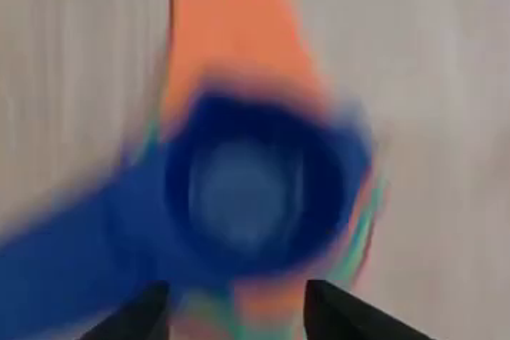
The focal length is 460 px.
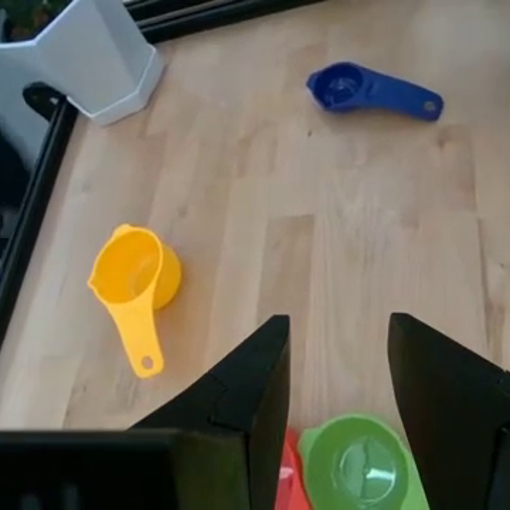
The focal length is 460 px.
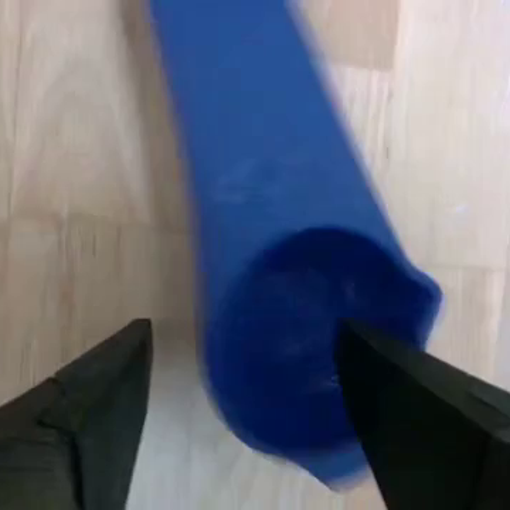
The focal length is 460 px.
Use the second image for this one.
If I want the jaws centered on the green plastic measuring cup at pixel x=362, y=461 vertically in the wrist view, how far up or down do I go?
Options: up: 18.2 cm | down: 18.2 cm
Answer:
down: 18.2 cm
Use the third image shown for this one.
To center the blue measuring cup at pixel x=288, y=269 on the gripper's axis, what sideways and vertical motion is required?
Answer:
Right: 1.0 cm, then up: 1.7 cm
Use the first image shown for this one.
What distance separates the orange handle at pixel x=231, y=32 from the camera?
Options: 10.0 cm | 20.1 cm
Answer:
20.1 cm
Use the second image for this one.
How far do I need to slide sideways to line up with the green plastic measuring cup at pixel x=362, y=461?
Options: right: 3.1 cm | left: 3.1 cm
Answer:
right: 3.1 cm
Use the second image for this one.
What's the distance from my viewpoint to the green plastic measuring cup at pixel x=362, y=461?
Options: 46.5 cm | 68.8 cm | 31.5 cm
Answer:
31.5 cm
